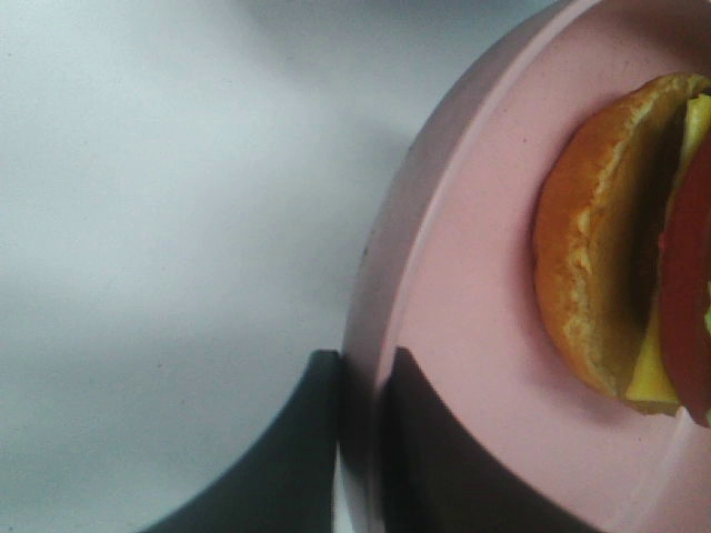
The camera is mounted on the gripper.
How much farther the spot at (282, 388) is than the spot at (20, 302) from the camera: 7.6 cm.
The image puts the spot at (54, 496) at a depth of 22.8 cm.
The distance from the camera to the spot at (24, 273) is 20.6 cm.
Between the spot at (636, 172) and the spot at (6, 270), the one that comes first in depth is the spot at (636, 172).
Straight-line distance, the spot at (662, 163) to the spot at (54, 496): 25.3 cm.
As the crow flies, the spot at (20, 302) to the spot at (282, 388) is 12.6 cm.
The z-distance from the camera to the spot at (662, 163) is 15.8 cm.
